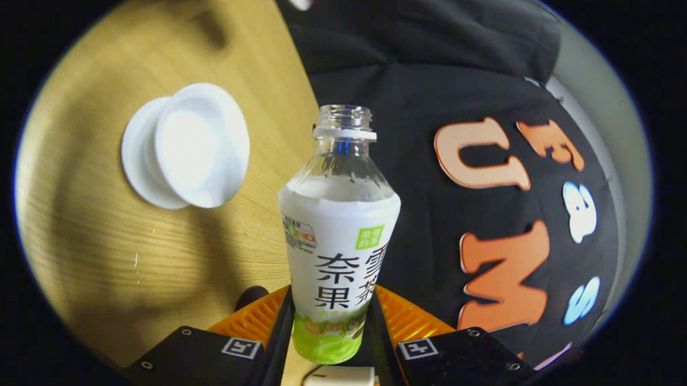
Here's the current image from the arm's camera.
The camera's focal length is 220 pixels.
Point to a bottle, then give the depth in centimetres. [338, 230], 7.9 cm
